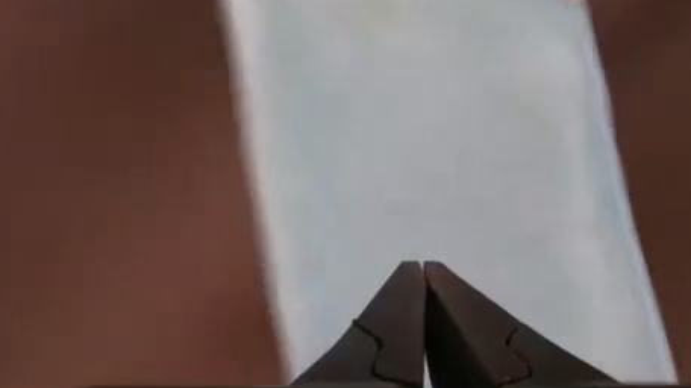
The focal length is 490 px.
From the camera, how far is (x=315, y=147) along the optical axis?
0.202 meters

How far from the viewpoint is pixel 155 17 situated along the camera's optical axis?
0.212 metres

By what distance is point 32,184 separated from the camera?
0.202 meters

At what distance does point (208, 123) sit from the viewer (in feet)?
0.672

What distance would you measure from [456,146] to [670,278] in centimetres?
10.4

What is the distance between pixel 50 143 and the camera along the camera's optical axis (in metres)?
0.204

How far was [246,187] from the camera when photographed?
0.200 meters

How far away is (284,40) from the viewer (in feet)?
0.686

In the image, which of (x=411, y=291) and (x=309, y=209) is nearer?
(x=411, y=291)

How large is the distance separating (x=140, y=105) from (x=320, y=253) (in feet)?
0.314

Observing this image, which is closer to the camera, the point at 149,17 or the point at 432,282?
the point at 432,282

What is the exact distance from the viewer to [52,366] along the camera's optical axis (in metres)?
0.191

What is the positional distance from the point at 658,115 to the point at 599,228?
58 mm

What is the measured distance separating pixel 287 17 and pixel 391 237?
0.103 meters

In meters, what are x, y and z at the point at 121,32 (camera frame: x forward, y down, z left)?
(0.211, -0.067, 0.093)

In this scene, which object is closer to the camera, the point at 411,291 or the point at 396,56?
the point at 411,291

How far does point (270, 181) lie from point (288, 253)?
0.030 metres

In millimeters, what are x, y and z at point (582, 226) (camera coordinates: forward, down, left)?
(196, 13, -98)

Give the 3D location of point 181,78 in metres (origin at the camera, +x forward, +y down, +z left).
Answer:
(0.208, -0.048, 0.067)

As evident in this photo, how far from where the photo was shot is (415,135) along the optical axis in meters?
0.203

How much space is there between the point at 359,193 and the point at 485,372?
0.462 ft
